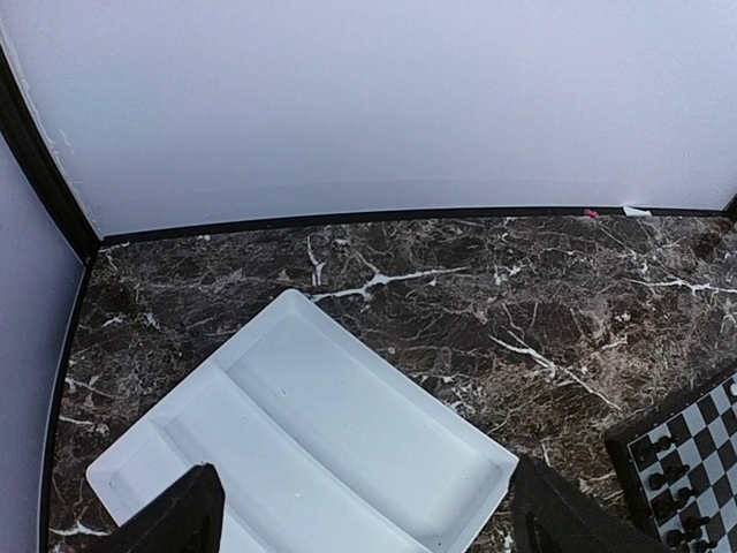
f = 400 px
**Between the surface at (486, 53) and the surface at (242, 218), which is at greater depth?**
the surface at (242, 218)

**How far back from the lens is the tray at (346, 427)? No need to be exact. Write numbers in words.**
thirteen inches

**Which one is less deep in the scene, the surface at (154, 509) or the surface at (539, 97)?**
the surface at (154, 509)

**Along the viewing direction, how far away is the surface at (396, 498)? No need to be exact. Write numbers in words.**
twelve inches

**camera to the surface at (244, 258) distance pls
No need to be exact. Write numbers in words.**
seventeen inches

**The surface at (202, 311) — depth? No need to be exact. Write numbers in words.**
sixteen inches

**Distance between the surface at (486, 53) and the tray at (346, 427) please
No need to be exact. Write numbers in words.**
fifteen inches

